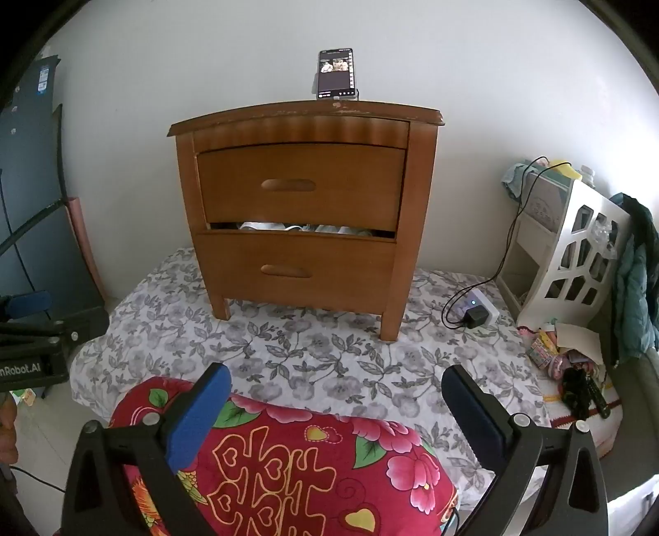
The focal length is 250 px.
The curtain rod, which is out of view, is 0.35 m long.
What is the depth value of pixel (360, 410) in cm?
about 44.5 centimetres
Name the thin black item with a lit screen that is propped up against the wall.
It is a smartphone.
Which one is more in the foreground, the red quilt at pixel (288, 466) or pixel (259, 417)?
the red quilt at pixel (288, 466)
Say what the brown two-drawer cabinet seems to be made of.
It seems to be made of wood.
How much more distant from the viewpoint is pixel (349, 285) than pixel (337, 191) in cm?
about 9.5 centimetres
What's the distance to pixel (251, 251) from the camera position in cm?
about 48.2 centimetres
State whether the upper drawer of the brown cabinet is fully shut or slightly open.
The upper drawer looks fully shut, though there is a gap beneath it.
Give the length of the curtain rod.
The curtain rod is 0.35 m long.
